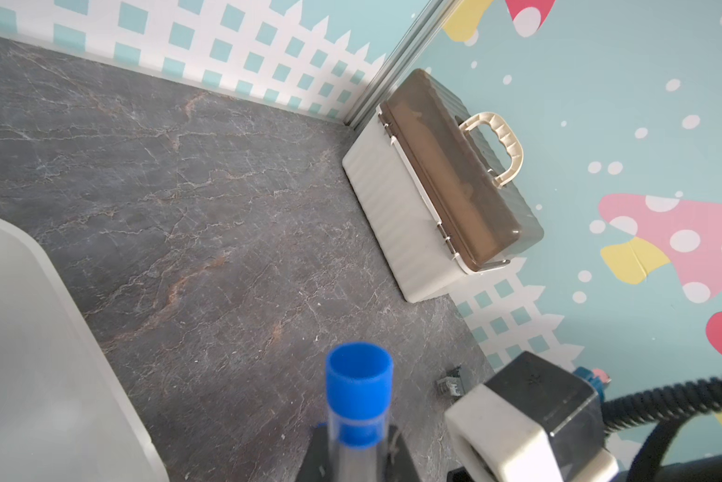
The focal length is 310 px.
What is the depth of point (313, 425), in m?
0.334
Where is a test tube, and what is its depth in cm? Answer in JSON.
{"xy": [357, 364], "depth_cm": 6.9}
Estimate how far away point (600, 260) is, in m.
0.535
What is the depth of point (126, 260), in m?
0.293
